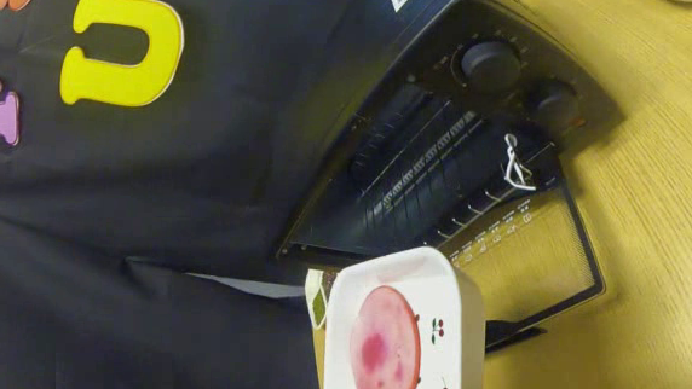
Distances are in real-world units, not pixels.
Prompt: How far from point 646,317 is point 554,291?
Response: Around 8.5 cm.

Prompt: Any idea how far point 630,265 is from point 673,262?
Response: Around 3.5 cm.

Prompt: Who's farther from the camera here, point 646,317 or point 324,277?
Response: Point 324,277.

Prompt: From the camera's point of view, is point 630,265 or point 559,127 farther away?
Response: Point 559,127.

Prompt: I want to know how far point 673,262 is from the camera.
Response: Around 18.3 cm.

